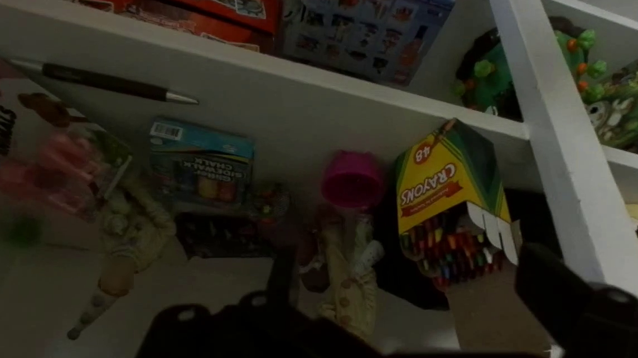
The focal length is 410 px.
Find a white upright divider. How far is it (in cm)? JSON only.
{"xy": [570, 151], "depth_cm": 32.6}
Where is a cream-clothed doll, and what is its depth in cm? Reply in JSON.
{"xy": [347, 283], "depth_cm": 42.7}
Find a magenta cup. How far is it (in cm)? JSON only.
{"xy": [353, 179], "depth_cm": 39.8}
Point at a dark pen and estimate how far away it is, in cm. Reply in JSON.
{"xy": [110, 80], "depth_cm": 31.9}
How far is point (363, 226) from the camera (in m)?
0.454
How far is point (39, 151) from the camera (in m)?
0.344
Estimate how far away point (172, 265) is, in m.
0.608
